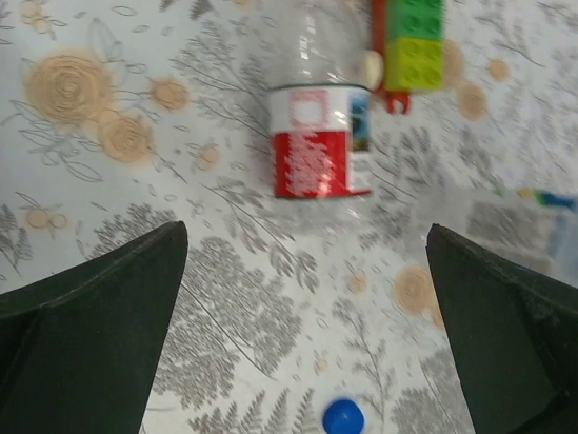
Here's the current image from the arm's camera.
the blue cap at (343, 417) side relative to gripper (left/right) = Right
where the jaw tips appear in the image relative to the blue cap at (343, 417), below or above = Above
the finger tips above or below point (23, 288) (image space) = Above
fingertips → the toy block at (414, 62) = 16.6 cm
